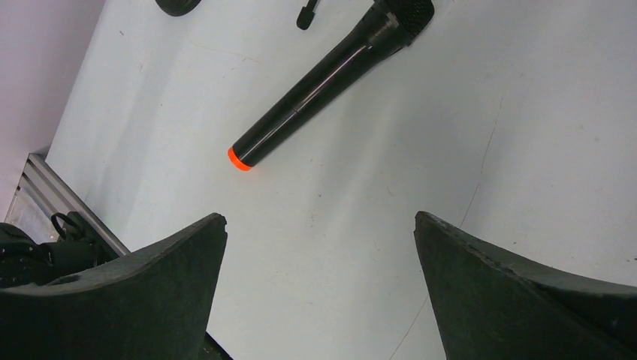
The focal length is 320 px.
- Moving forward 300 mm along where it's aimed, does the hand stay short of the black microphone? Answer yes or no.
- no
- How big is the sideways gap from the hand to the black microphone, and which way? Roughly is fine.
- right: 61 mm
